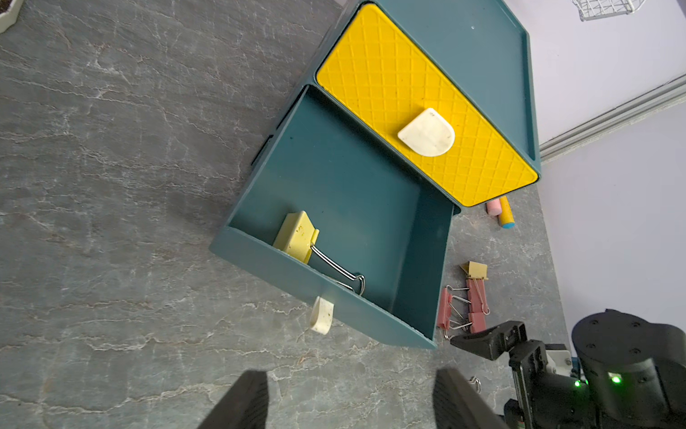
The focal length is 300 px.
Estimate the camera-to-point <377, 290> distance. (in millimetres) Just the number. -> 304
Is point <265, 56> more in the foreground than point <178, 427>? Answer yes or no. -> no
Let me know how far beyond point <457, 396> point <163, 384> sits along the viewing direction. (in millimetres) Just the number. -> 171
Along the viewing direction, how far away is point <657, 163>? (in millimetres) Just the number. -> 664
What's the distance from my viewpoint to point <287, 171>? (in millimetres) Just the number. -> 282
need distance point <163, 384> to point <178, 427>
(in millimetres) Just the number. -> 34
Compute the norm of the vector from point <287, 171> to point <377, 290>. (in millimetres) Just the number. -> 140
